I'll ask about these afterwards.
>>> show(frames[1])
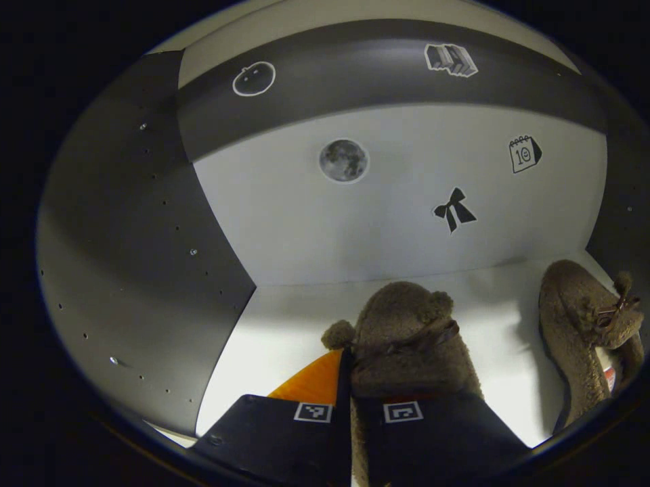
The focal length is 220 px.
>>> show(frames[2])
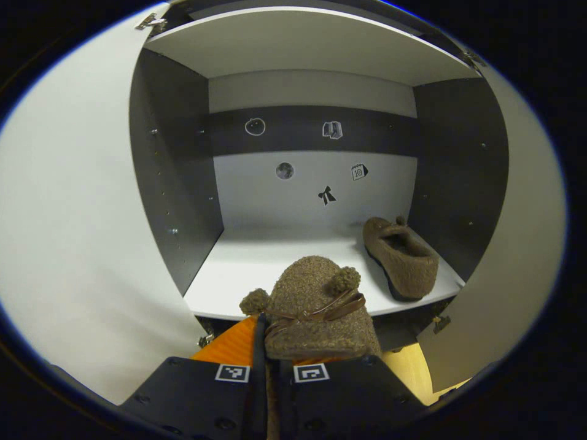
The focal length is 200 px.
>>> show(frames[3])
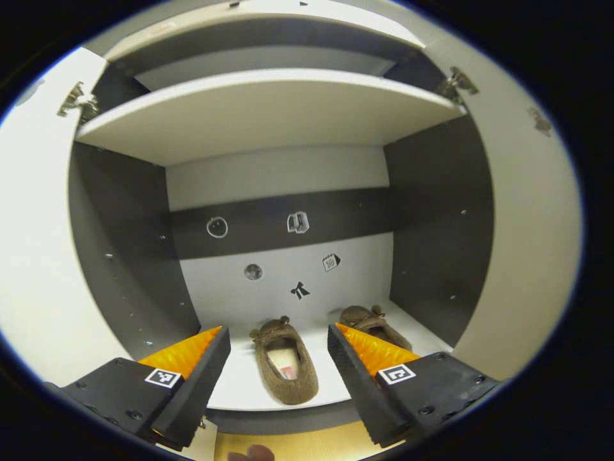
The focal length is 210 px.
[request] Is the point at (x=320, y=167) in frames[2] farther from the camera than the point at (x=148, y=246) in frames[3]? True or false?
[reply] True
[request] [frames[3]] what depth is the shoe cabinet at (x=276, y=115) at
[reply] Approximately 9.3 inches
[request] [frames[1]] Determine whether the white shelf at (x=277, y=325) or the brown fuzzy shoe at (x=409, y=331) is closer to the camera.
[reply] The brown fuzzy shoe
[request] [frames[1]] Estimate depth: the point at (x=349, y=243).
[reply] Approximately 8.3 inches
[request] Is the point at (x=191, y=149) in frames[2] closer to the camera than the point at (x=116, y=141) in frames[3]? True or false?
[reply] False
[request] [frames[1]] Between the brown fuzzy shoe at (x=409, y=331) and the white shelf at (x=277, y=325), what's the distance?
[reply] Approximately 5.9 inches
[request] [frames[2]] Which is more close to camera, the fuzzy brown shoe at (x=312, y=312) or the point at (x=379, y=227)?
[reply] The fuzzy brown shoe at (x=312, y=312)
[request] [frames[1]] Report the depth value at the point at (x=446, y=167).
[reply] Approximately 5.7 inches
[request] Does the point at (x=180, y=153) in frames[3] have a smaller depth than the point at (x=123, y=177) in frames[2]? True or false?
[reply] False
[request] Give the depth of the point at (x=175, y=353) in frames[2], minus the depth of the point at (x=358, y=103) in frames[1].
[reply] 1.5 inches
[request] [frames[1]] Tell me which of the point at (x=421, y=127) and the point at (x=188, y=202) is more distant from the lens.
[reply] The point at (x=188, y=202)
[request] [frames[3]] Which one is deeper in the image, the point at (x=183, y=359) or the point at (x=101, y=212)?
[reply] The point at (x=101, y=212)
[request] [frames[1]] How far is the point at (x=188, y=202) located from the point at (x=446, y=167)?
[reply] Approximately 9.7 inches
